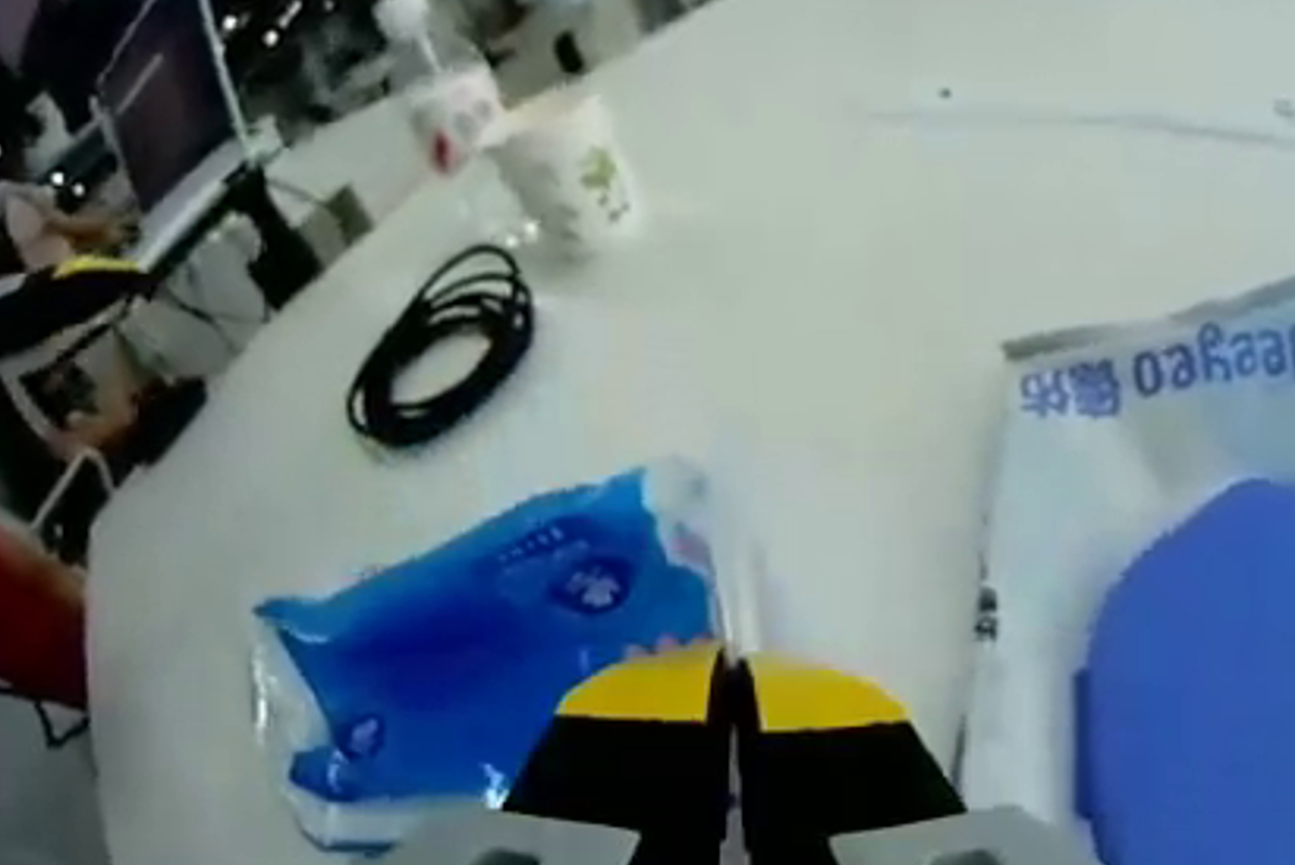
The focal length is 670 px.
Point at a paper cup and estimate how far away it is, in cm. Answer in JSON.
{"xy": [561, 155], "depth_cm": 30.2}
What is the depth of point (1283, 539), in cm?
10.4
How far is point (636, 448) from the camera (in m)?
0.220
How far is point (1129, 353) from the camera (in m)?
0.152
